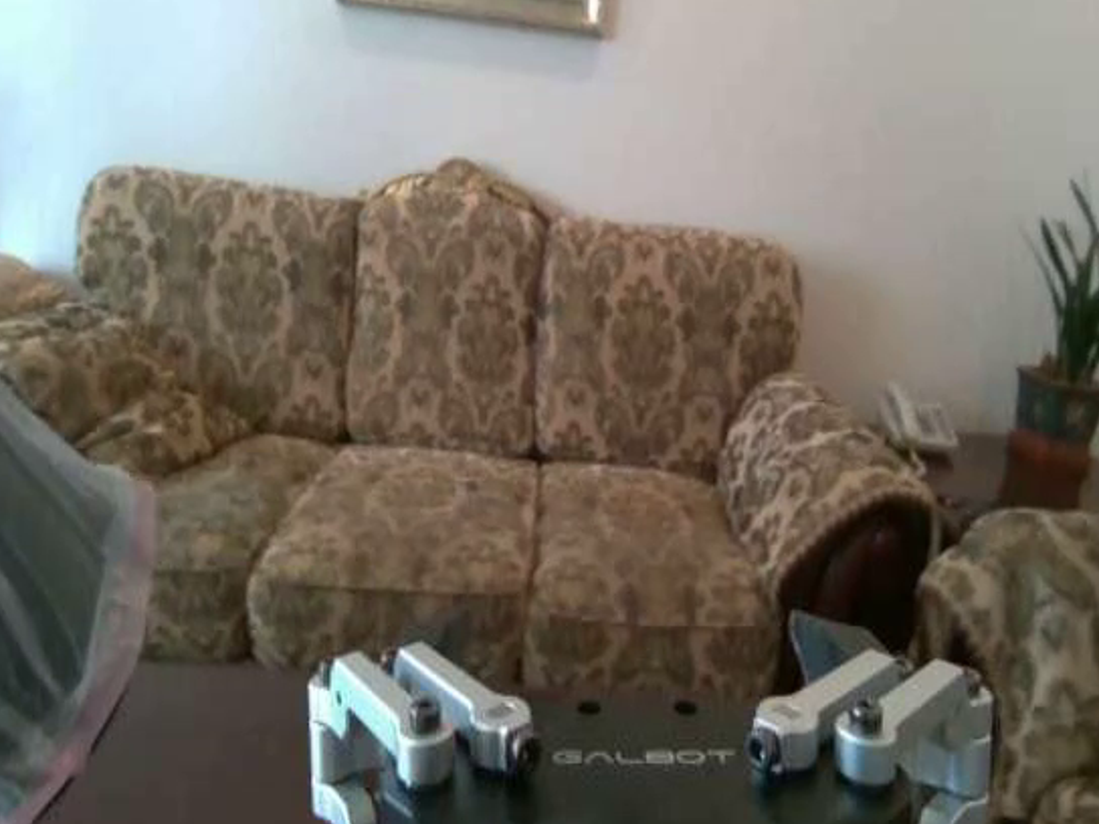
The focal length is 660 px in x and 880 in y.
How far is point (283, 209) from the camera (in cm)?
183.0
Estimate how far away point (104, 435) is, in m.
1.471
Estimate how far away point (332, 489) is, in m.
1.590
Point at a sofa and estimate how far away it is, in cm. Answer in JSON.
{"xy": [481, 441], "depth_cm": 188.0}
